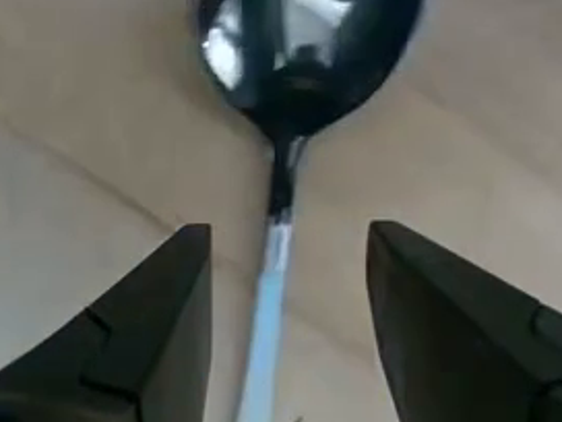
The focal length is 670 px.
The camera is separated from point (554, 11) by 11.2 cm.
Measured from the camera, point (362, 404) is 14.3 cm away.
Between point (213, 65) and point (503, 338), the object deeper in the scene is point (213, 65).
From the viewpoint of this photo, point (236, 181) is 12.1 cm away.
The range from the camera to point (224, 224) is 12.4 cm.
In this image, the depth of point (69, 139) is roughly 11.5 cm.
